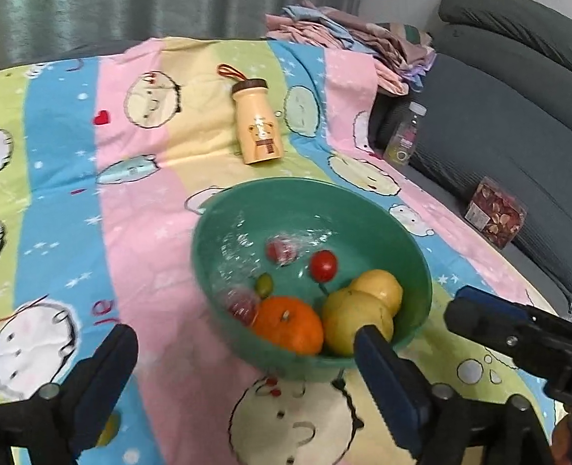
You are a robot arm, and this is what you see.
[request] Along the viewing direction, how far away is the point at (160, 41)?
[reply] ~14.9 inches
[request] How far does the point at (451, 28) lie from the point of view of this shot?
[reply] ~27.7 inches
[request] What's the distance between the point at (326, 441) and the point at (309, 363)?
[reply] ~3.3 inches
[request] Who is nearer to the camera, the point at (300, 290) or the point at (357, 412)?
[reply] The point at (357, 412)
